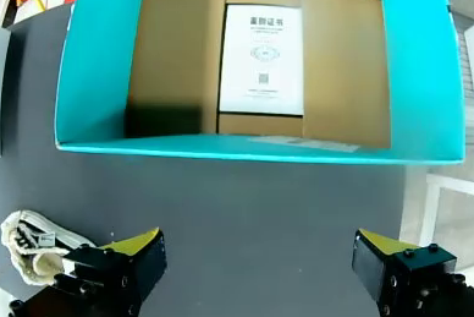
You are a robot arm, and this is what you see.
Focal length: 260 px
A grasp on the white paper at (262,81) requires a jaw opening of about 4.4 in.
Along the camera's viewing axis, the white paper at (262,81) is 13.6 in out.
